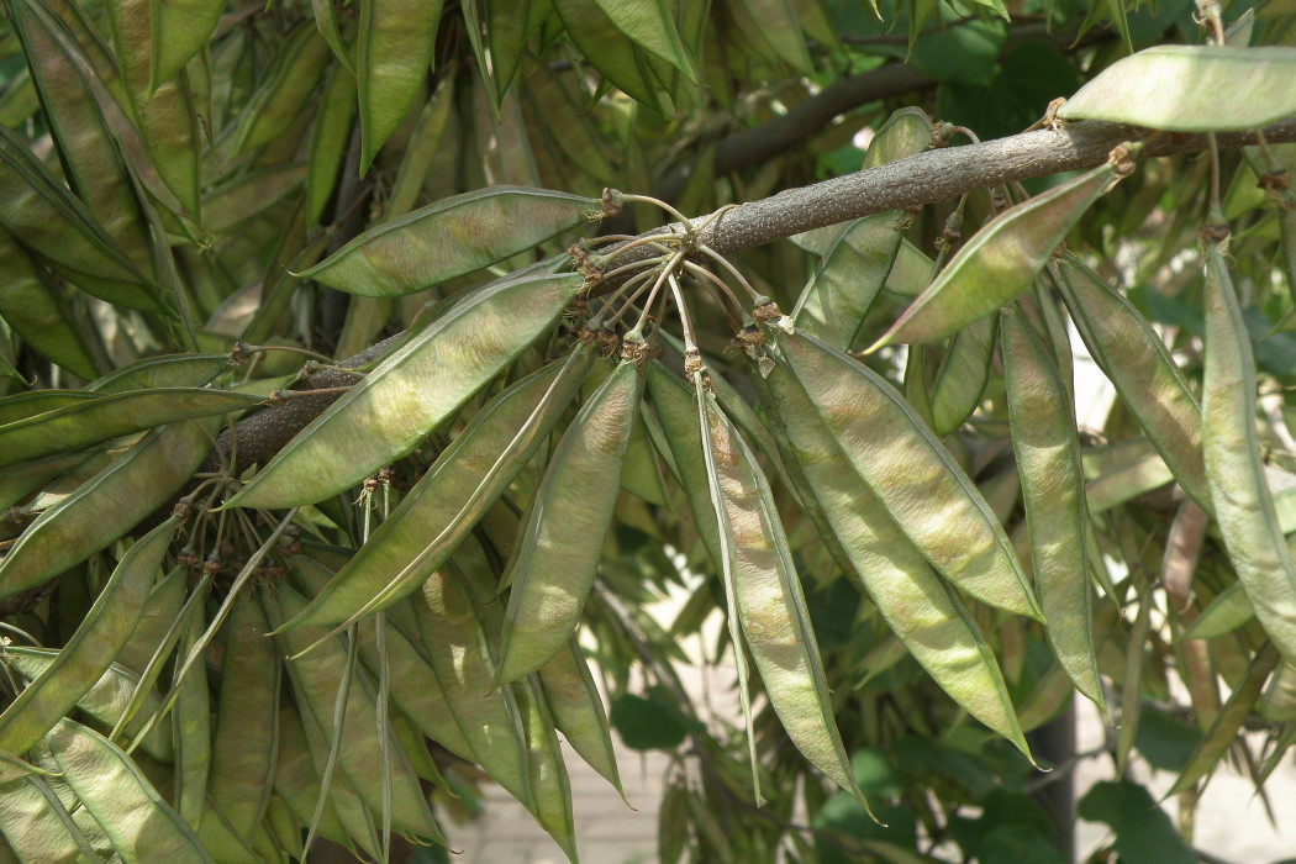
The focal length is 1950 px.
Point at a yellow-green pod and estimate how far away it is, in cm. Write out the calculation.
Position in the image: (774, 602)
Endpoints: (704, 393), (867, 809)
Apparent size = sqrt((867 - 704)^2 + (809 - 393)^2) = 447 px
Physical size ≈ 9.0 cm
Depth = focal length * physical size / apparent size = 1950 * 9.0 / 447 = 39.3 cm
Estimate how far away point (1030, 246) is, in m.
0.36
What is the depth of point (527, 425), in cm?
39.6
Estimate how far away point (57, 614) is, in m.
0.48
